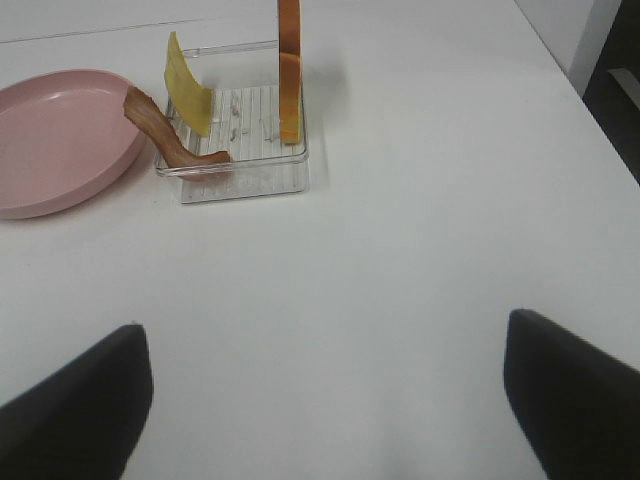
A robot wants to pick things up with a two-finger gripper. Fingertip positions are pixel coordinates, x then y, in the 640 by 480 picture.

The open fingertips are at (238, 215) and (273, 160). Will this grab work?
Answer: No

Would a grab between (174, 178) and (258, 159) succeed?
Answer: No

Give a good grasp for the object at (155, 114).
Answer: [[212, 201], [238, 145]]

